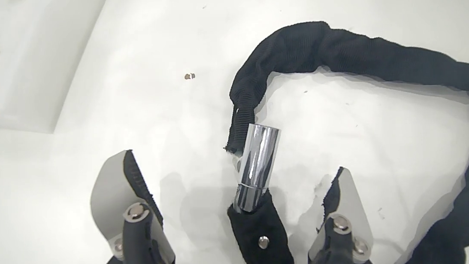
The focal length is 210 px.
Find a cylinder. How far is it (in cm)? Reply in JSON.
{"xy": [261, 139], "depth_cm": 10.8}
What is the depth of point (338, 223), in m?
0.085
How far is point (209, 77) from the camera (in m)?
0.170
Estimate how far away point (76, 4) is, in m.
0.187
